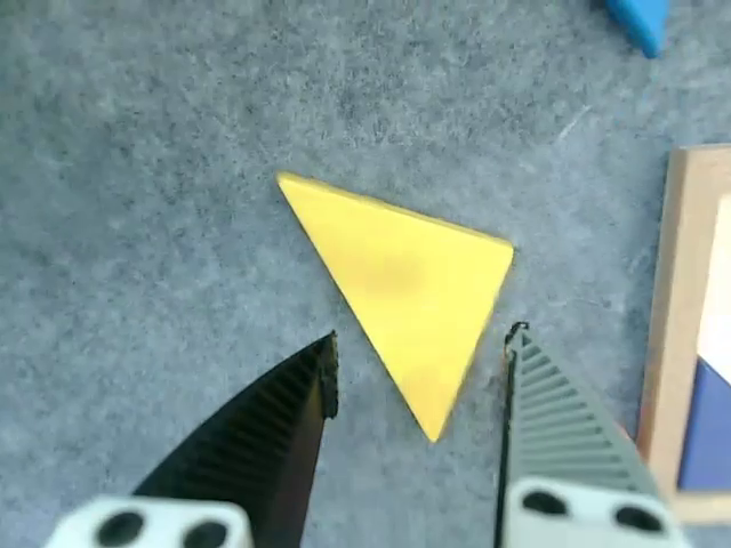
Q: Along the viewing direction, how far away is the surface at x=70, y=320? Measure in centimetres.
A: 16.6
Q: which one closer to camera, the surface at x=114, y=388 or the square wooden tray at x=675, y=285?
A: square wooden tray at x=675, y=285
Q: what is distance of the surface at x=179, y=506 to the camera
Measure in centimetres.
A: 7.4
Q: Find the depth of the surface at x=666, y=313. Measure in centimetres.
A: 14.7
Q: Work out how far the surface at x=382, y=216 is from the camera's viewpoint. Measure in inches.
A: 5.7
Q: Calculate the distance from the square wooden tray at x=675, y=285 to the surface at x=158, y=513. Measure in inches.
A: 5.4
